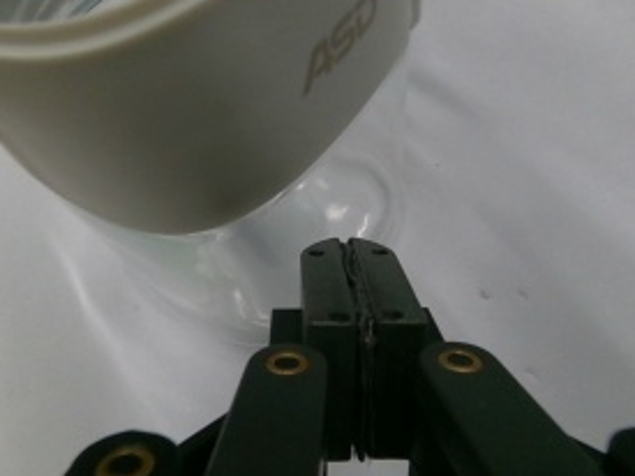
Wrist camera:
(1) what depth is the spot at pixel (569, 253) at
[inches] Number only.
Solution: 5.8
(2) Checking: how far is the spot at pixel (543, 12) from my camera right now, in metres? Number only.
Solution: 0.194
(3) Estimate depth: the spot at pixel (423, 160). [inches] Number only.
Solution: 6.6
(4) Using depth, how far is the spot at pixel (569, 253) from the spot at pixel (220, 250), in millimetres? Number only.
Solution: 104
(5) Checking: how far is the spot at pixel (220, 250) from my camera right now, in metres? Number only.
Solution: 0.158
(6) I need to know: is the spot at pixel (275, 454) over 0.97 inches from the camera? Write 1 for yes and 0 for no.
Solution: 1
